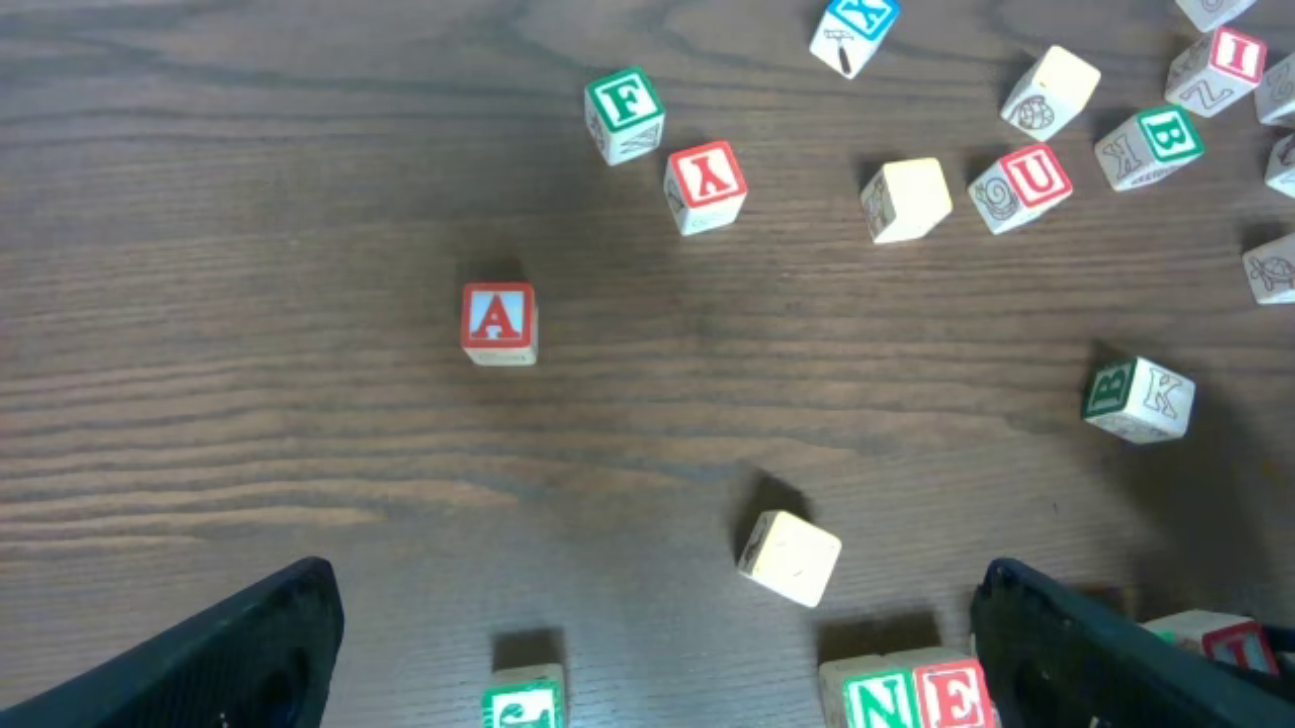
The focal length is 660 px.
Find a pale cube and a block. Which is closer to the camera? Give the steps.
Pale cube: pixel (905, 199), depth ≈ 31.6 cm
Block: pixel (794, 549), depth ≈ 27.3 cm
Depths: 27.3 < 31.6
Answer: block
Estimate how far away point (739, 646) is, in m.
0.291
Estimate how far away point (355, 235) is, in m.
0.321
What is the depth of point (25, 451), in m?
0.284
